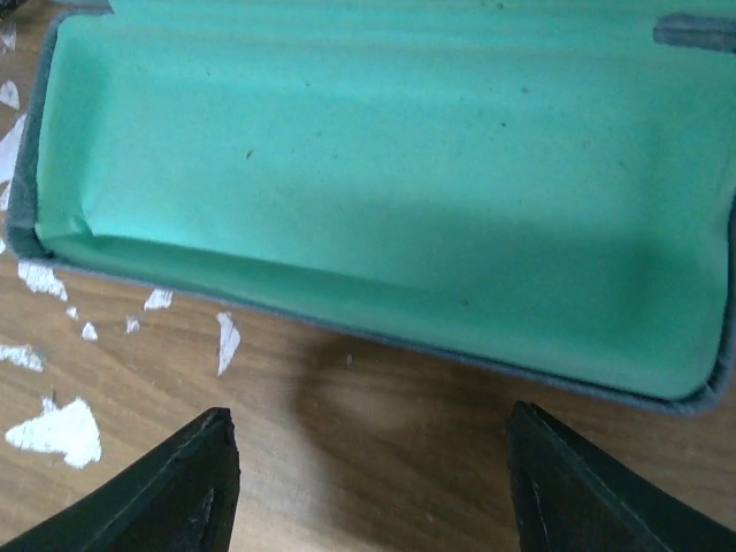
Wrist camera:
more remote of the point at (x=717, y=437) and the point at (x=234, y=39) - The point at (x=234, y=39).
more remote of the point at (x=56, y=493) and the point at (x=403, y=511) - The point at (x=56, y=493).
3D distance between the point at (x=403, y=511) and the point at (x=234, y=39) - 12.0 cm.
the point at (x=423, y=515) ↔ the point at (x=315, y=85) distance - 10.6 cm.
